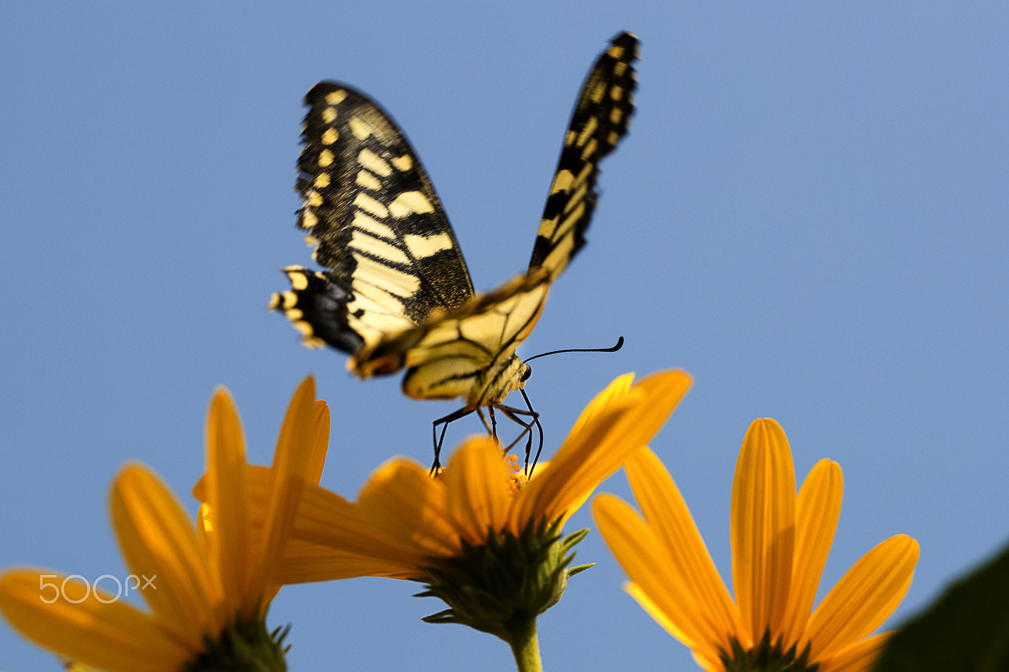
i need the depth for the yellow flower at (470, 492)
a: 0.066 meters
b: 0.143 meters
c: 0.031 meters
b

